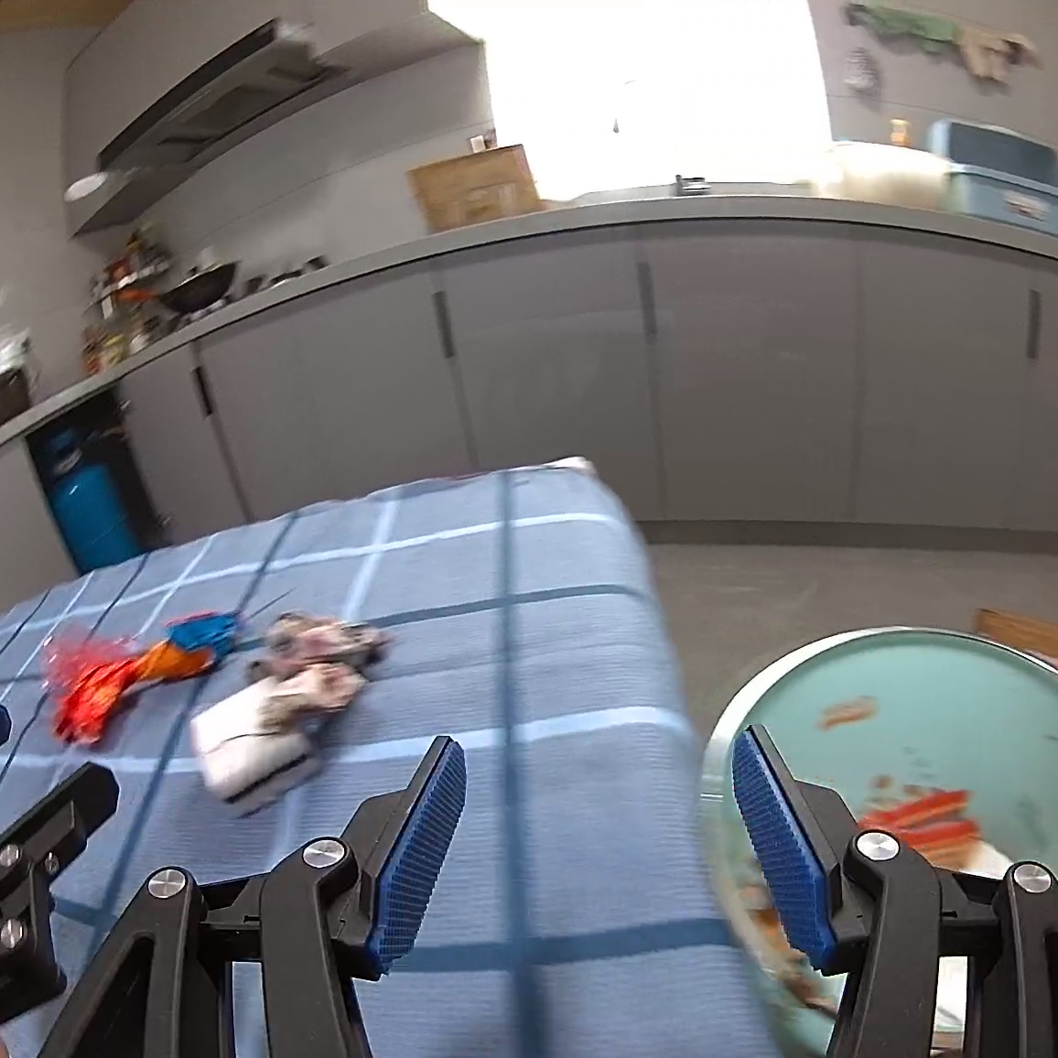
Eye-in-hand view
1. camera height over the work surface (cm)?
The lens's height over the work surface is 18.0 centimeters.
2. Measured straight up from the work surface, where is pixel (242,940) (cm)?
Measured up from the work surface, pixel (242,940) is at 11.3 centimeters.
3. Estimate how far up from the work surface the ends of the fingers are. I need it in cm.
The tool tip's height over the work surface is 7.8 centimeters.
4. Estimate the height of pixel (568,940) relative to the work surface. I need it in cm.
Measured up from the work surface, pixel (568,940) is at 0.0 centimeters.
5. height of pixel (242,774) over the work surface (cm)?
Relative to the work surface, the height of pixel (242,774) is 2.1 centimeters.
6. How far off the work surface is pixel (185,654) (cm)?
Pixel (185,654) is 2.0 centimeters above the work surface.
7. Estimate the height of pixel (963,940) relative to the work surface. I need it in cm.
Measured up from the work surface, pixel (963,940) is at 9.9 centimeters.
